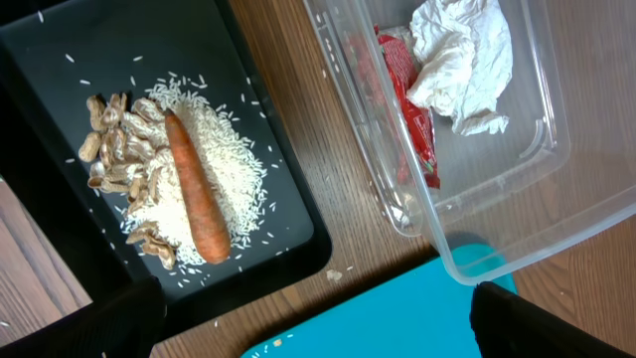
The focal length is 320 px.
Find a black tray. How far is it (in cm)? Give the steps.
Position in the image: (186, 39)
Edge pixels: (23, 202), (267, 96)
Size in pixels = sqrt((267 - 23)**2 + (202 - 96)**2) = 266 px
True size ~ 18.8 cm
Distance from the camera = focal length * true size / size in pixels = 320 * 18.8 / 266 = 22.6 cm
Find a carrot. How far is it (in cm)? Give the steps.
Position in the image: (211, 235)
Edge pixels: (174, 115), (218, 262)
Size in pixels = sqrt((218 - 174)**2 + (262 - 115)**2) = 153 px
True size ~ 12.2 cm
Distance from the camera = focal length * true size / size in pixels = 320 * 12.2 / 153 = 25.5 cm
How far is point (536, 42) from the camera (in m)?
0.281
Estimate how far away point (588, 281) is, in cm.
36.7
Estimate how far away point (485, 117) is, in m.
0.267
